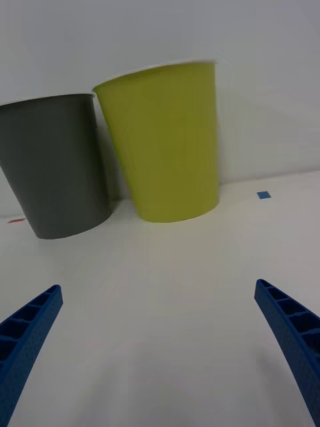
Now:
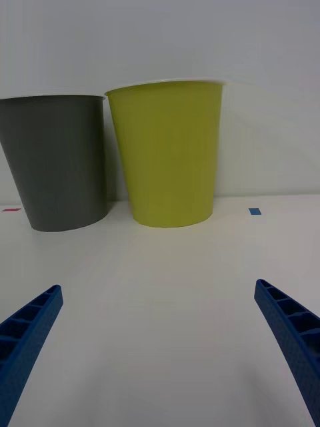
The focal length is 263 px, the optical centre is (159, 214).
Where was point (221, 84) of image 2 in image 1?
[213, 63]
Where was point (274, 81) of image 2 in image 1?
[270, 55]
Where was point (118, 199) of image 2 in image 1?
[122, 197]
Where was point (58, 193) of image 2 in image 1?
[57, 199]
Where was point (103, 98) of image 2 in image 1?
[93, 95]
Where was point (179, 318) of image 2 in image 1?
[190, 318]
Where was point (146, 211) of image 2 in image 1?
[149, 207]
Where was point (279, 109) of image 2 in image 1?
[279, 84]
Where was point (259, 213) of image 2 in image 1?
[268, 196]
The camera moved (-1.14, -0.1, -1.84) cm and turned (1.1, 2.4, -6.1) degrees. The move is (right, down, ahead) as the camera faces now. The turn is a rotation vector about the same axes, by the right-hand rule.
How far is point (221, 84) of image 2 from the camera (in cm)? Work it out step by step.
Same point in image 1: (213, 63)
Lens distortion: small
With the camera's turn undone = (213, 63) rotated by (-1.1, -2.4, 6.1) degrees = (216, 77)
Shift in y = 77 - 84 = -7 px, too small to triangulate
Estimated depth: about 41.0 cm
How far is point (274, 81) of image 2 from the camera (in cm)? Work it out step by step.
Same point in image 1: (270, 55)
Lens distortion: small
With the camera's turn undone = (270, 55) rotated by (-1.1, -2.4, 6.1) degrees = (272, 76)
Shift in y = 76 - 81 = -5 px, too small to triangulate
Estimated depth: about 50.6 cm
